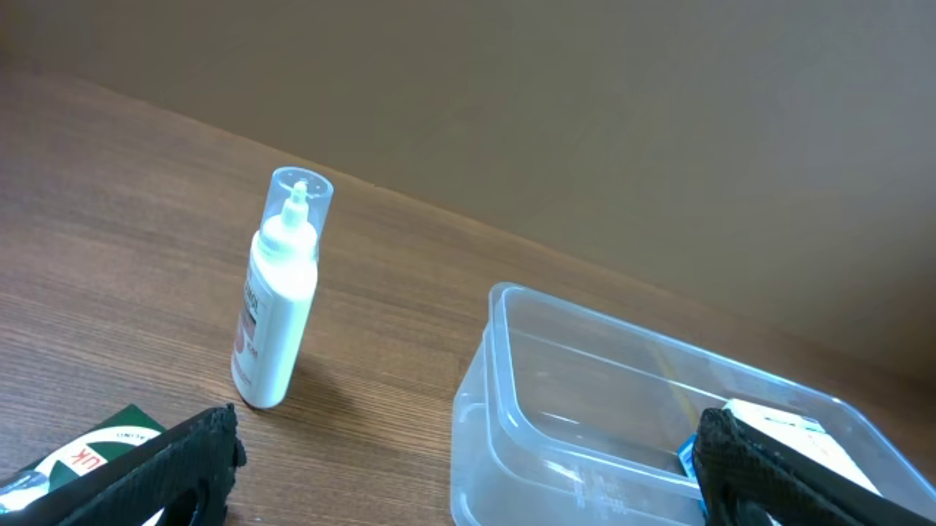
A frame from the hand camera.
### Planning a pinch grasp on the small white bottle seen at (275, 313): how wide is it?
Approximately 3.5 cm.

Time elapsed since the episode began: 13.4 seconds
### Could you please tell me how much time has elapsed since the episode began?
13.4 seconds have elapsed since the episode began.

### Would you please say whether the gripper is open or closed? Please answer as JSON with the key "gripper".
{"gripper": "open"}

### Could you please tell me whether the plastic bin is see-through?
Yes, it is see-through.

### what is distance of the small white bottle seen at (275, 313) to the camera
Approximately 24.1 cm.

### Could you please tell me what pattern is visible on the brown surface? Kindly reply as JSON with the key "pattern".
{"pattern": "wood grain"}

